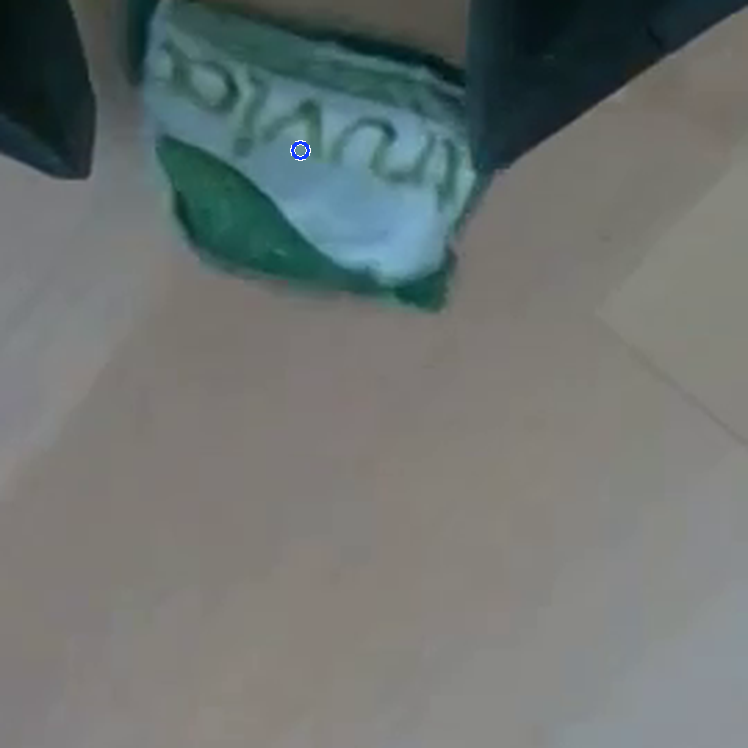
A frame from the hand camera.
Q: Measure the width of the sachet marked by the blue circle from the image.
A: It's about 1.6 inches across.
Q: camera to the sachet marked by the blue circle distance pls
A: 3.9 inches, roughly.
